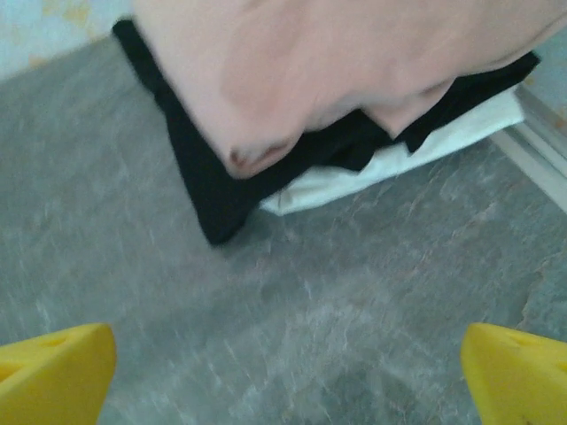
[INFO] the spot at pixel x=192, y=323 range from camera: 23 cm
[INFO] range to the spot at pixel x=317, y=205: 25 cm
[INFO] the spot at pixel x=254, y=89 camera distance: 18 cm
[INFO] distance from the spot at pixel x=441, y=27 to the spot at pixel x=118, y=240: 26 cm
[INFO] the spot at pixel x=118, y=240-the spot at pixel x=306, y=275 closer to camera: The spot at pixel x=306, y=275
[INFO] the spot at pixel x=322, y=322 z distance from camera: 22 cm
